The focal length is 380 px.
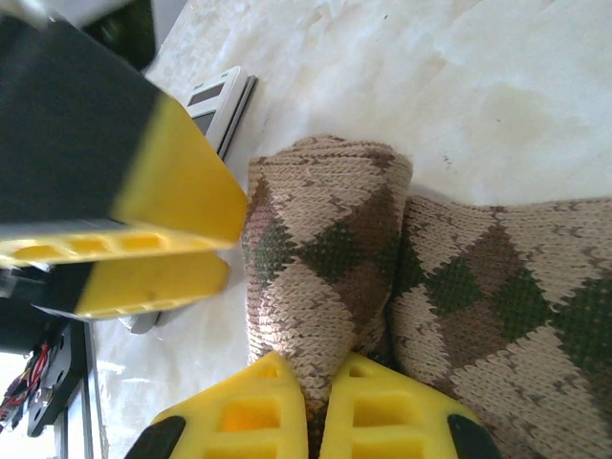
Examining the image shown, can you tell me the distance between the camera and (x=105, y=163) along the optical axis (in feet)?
0.260

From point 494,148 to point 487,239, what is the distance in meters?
0.037

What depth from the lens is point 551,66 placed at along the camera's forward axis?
105mm

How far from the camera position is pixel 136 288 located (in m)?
0.162

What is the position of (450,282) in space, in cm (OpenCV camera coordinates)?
(3.3, 1.1, 8.7)

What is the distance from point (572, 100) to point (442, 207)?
4.5cm

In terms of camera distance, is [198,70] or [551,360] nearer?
[551,360]

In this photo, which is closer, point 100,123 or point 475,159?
point 100,123

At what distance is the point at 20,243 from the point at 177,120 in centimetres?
4.2

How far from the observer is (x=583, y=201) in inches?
3.07

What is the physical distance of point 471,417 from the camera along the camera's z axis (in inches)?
2.52

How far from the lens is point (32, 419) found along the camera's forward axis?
0.272m

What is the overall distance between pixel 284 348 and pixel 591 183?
81 millimetres

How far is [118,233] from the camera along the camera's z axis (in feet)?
0.272

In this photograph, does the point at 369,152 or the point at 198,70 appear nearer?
the point at 369,152

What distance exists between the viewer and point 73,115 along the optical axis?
0.080 metres

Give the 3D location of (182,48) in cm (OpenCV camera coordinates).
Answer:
(-13.7, -20.4, 41.1)

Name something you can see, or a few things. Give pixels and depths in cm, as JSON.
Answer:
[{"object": "argyle sock", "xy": [335, 258], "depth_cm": 8.0}]
